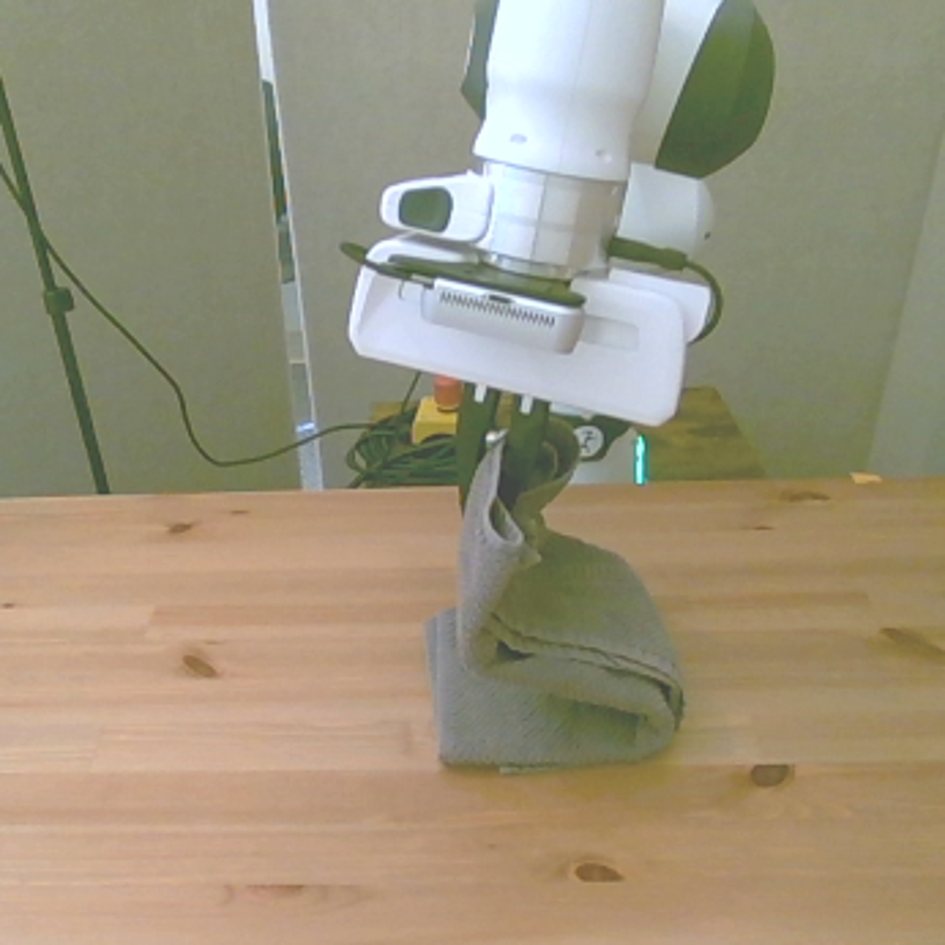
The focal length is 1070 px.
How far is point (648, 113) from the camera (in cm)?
61.8
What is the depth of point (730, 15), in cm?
61.2
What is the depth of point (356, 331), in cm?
64.3
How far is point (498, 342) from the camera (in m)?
0.619
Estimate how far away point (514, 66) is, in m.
0.543
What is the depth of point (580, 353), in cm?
60.7
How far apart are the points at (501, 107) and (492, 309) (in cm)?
10.8
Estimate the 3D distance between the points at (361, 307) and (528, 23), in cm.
17.9
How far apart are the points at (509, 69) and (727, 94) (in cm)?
14.3
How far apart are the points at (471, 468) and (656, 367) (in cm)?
13.0
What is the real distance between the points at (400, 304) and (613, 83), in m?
0.168
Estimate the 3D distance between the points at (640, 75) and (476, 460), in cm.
23.0
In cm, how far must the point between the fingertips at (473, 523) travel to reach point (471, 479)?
3.4
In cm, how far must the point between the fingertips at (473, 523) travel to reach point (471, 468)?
4.1
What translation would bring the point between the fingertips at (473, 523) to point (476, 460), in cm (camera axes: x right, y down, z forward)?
0.0, -3.8, -2.8
